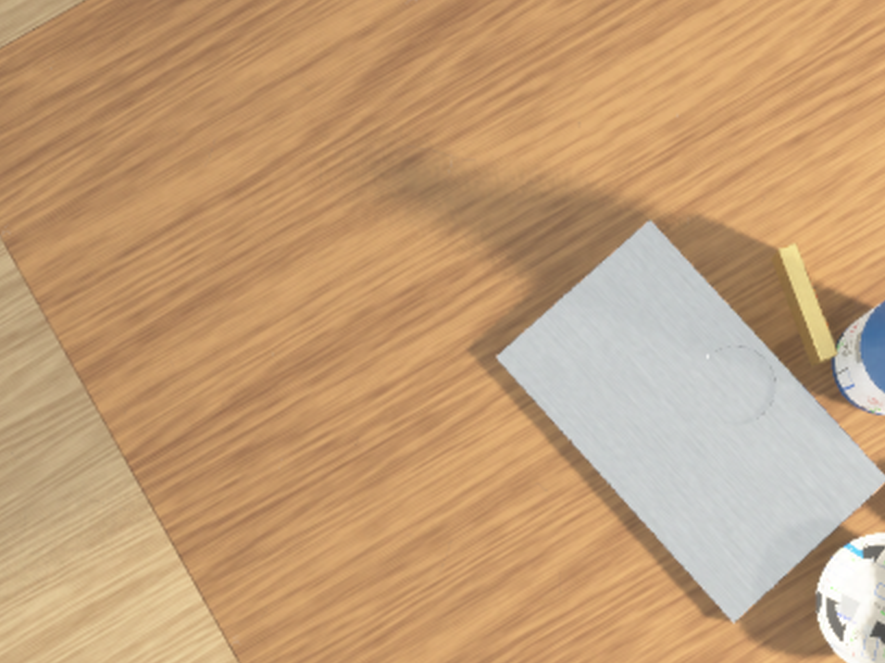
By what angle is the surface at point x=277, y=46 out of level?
0 degrees
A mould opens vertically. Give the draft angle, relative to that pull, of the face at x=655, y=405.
90 degrees
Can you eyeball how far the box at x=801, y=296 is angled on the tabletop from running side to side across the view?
71 degrees
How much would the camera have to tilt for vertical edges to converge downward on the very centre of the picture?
8 degrees
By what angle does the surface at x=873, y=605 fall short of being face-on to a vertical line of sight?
0 degrees
